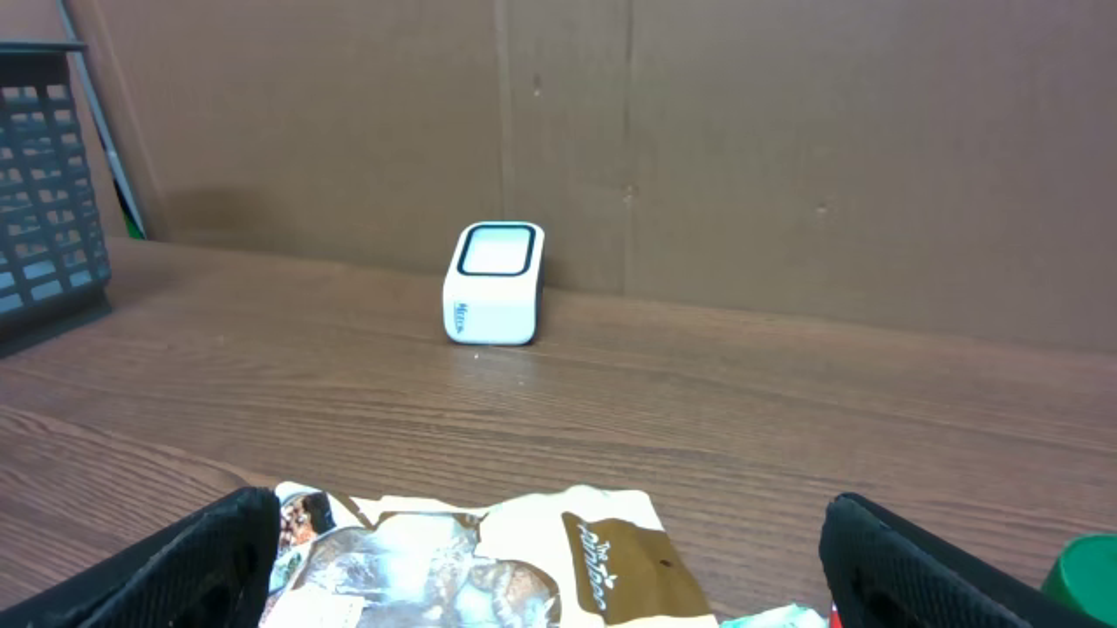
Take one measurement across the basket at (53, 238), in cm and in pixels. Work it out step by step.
Physical size ~ 27.0 cm
Edge pixels: (54, 44), (54, 318)
Apparent size = 318 - 44 = 274 px
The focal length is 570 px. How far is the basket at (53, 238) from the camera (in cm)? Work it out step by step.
Depth = focal length * physical size / apparent size = 570 * 27.0 / 274 = 56.2 cm
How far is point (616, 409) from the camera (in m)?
0.446
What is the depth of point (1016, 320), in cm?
51.6
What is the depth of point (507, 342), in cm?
54.5
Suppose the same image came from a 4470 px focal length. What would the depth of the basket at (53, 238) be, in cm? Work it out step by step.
Depth = focal length * physical size / apparent size = 4470 * 27.0 / 274 = 440.5 cm
